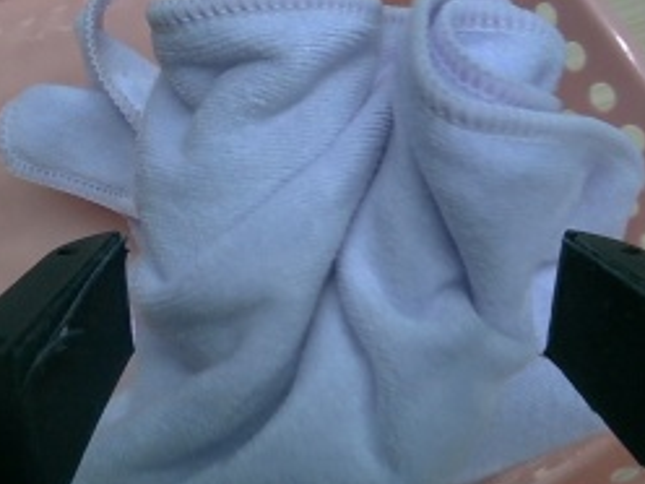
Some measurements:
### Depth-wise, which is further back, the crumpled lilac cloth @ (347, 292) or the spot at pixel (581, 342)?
crumpled lilac cloth @ (347, 292)

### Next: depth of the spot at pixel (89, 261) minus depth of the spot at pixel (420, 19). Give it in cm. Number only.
-3.5

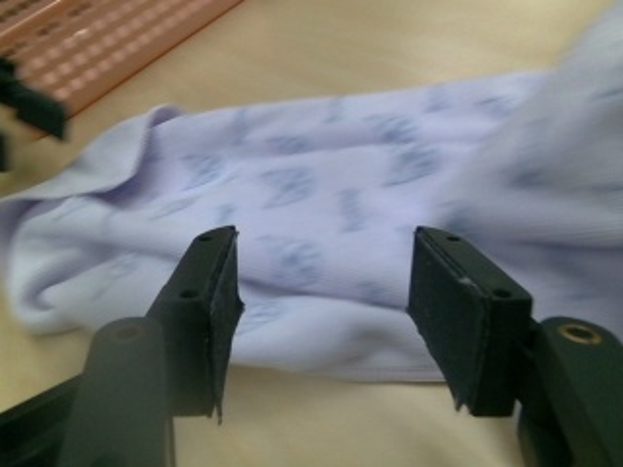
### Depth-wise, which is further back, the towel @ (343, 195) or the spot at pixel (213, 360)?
towel @ (343, 195)

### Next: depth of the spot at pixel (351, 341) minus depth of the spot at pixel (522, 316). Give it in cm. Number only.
9.9

